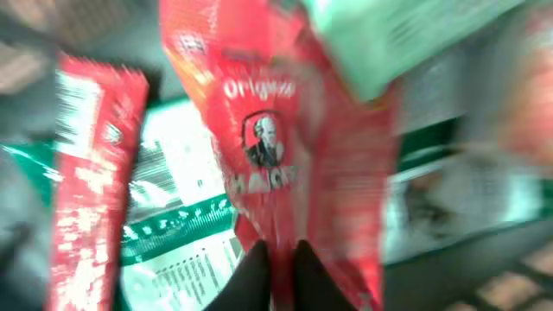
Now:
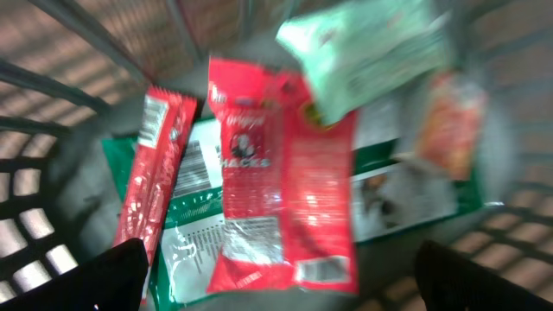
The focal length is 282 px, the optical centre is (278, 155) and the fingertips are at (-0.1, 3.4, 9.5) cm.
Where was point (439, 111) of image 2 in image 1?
[538, 74]
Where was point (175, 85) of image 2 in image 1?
[104, 53]
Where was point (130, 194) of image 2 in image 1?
[58, 227]
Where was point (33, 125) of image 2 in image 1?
out of view
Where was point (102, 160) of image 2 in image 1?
[16, 173]
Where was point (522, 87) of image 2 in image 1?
out of view
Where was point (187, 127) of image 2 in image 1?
[136, 120]
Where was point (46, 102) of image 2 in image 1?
out of view
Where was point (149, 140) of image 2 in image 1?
[74, 146]
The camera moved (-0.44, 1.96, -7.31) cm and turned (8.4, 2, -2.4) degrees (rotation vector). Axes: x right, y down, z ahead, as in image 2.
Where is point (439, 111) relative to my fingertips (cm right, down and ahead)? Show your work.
Same point in image 1: (538, 74)
Lens distortion: small
With the camera's turn undone = (538, 74) rotated by (-8.4, -2, 2.4) degrees = (516, 129)
Shift in x = 516 − 439 = 77 px
Pixels from centre = 516 − 278 = 238 px
Depth = (focal length × move right − pixels from centre × move ahead) ÷ shift = (282 × (-0.44) − 238 × (-7.31)) ÷ 77 = (-124.08 − (-1739.78)) ÷ 77 = 1615.7 ÷ 77 = 21.0 cm
Right of the camera = (x − centre x) × depth ÷ focal length = (439 − 278) × 21.0 ÷ 282 = 12.0 cm
Down from the camera = (y − centre y) × depth ÷ focal length = (111 − 155) × 21.0 ÷ 282 = -3.3 cm
From the fingertips = (right, down, depth) − fingertips = (12.0, -3.3, 21.0) − (-0.1, 3.4, 9.5) = (12.1, -6.7, 11.5) cm
Is that point where the fingertips would close? no
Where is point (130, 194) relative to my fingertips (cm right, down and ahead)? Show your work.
Same point in image 1: (58, 227)
Lens distortion: small
With the camera's turn undone = (58, 227) rotated by (-8.4, -2, 2.4) degrees = (26, 266)
Shift in x = 26 − 130 = -104 px
Pixels from centre = 26 − 278 = -252 px
Depth = (focal length × move right − pixels from centre × move ahead) ÷ shift = (282 × (-0.44) − (-252) × (-7.31)) ÷ (-104) = (-124.08 − 1842.12) ÷ (-104) = -1966.2 ÷ (-104) = 18.9 cm
Right of the camera = (x − centre x) × depth ÷ focal length = (130 − 278) × 18.9 ÷ 282 = -9.9 cm
Down from the camera = (y − centre y) × depth ÷ focal length = (194 − 155) × 18.9 ÷ 282 = 2.6 cm
From the fingertips = (right, down, depth) − fingertips = (-9.9, 2.6, 18.9) − (-0.1, 3.4, 9.5) = (-9.8, -0.8, 9.4) cm
Is that point where the fingertips would close? no
